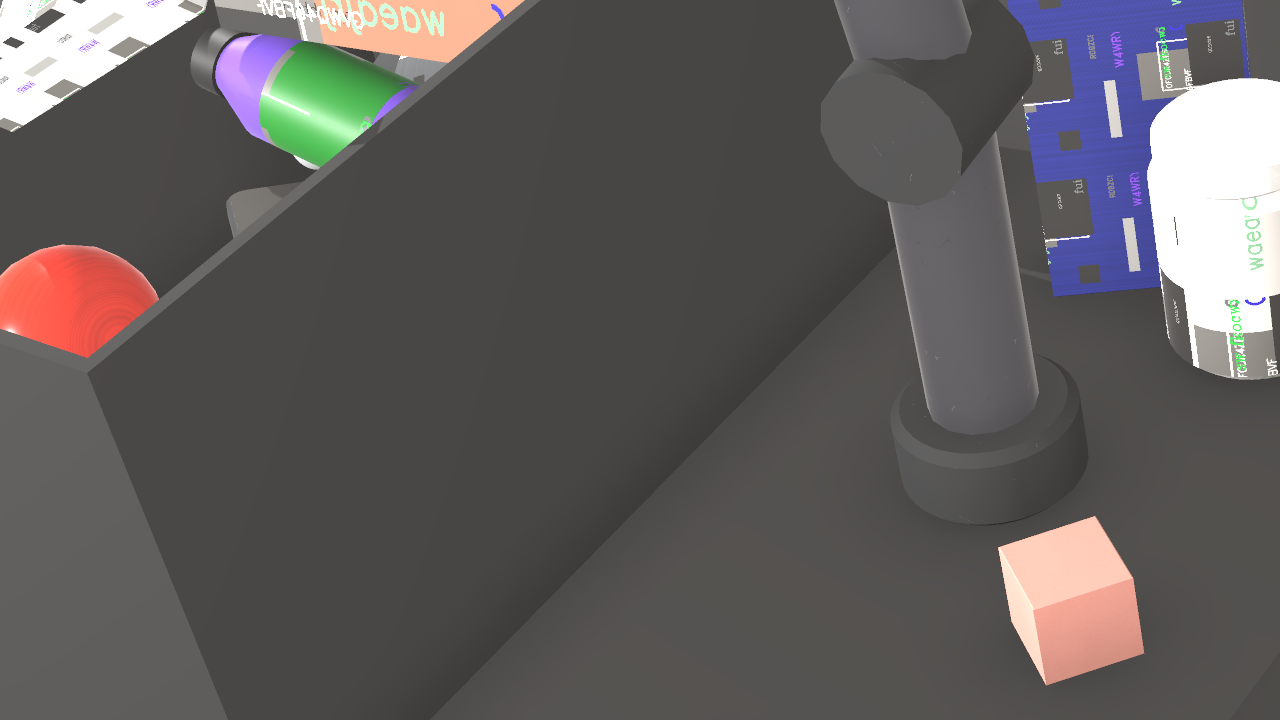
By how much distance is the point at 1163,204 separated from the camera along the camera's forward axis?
3.560 ft

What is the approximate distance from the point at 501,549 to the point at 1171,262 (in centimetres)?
27.6

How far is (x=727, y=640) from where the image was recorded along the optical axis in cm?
106.2

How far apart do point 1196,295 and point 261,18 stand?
39.4 centimetres

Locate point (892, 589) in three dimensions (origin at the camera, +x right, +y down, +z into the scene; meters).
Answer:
(0.093, 0.084, 1.065)

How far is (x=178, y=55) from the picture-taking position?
129.0 centimetres

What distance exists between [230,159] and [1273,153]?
0.500 m

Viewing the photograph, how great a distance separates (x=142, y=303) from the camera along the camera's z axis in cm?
107.9

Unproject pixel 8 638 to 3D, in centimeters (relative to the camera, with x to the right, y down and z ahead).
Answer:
(-22.9, 10.1, 105.0)

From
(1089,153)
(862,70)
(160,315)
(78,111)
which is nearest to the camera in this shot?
(160,315)

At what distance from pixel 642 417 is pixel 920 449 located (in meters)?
0.115

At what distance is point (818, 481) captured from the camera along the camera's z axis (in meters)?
1.124

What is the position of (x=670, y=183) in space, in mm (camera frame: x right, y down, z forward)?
(12, -67, 1103)

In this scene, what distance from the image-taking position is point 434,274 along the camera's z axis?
1007mm

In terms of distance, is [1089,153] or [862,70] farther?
[1089,153]

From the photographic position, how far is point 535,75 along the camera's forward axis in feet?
3.365

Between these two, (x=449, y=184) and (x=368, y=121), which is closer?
(x=449, y=184)

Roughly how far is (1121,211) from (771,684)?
257mm

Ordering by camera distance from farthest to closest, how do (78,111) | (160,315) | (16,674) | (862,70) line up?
(78,111) > (16,674) > (862,70) > (160,315)

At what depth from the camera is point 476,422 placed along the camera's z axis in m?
1.044

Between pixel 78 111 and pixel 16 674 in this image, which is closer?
pixel 16 674

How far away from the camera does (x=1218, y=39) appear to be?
1.103 m

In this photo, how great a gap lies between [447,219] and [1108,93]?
0.280 meters
